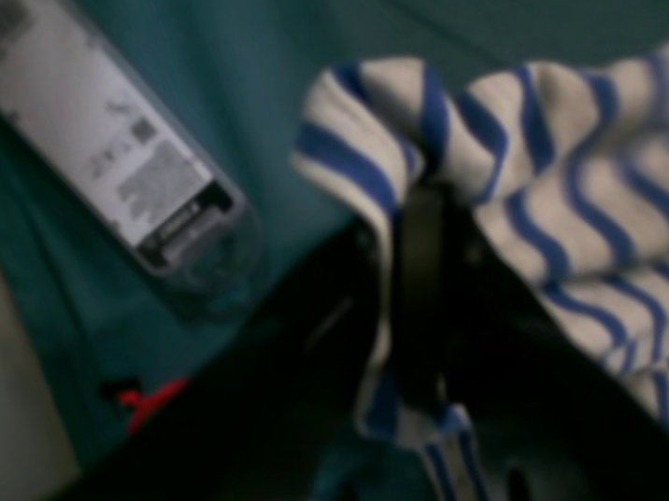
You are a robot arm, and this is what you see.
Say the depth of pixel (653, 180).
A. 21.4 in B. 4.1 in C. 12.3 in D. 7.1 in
D
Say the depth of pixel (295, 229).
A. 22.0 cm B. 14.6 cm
A
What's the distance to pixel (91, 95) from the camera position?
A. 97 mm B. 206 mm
B
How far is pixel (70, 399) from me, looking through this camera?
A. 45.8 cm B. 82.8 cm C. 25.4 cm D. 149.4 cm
C
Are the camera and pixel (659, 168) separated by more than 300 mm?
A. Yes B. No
B
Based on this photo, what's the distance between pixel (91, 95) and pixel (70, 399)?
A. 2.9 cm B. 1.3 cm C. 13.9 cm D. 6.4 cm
C
